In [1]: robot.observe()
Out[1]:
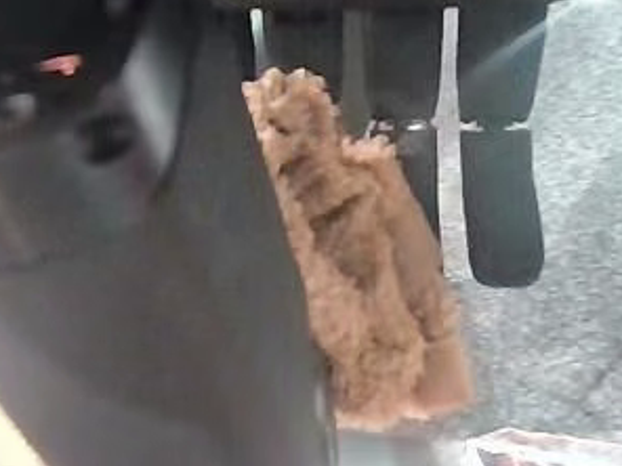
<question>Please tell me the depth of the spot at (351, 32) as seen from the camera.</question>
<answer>11.3 cm</answer>
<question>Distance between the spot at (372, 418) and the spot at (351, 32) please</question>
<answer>6.8 cm</answer>
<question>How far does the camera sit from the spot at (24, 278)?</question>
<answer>6.5 cm</answer>
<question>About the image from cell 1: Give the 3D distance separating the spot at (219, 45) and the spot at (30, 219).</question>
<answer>2.6 cm</answer>
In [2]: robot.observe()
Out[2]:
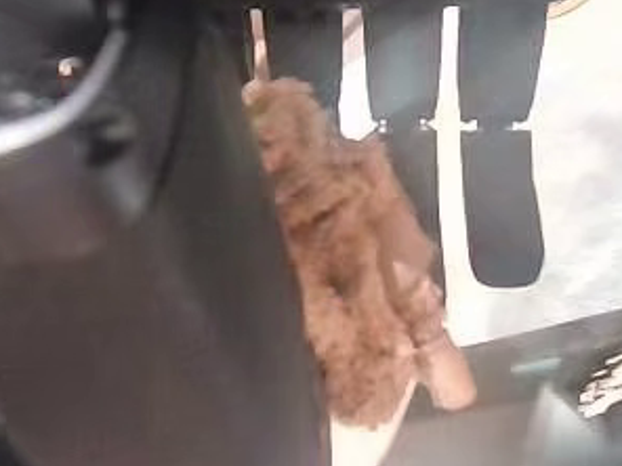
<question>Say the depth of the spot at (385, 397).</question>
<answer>11.2 cm</answer>
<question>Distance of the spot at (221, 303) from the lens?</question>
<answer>7.5 cm</answer>
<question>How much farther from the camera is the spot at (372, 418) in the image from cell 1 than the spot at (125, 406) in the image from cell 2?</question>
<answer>3.0 cm</answer>
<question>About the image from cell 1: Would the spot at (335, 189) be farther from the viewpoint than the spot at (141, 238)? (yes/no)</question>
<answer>yes</answer>
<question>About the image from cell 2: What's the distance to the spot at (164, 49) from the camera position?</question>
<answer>6.2 cm</answer>
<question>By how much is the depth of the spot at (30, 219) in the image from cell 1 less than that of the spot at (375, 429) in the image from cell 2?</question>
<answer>6.1 cm</answer>
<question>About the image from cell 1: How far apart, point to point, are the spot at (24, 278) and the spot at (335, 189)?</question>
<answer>5.7 cm</answer>
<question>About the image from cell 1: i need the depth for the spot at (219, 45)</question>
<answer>6.9 cm</answer>
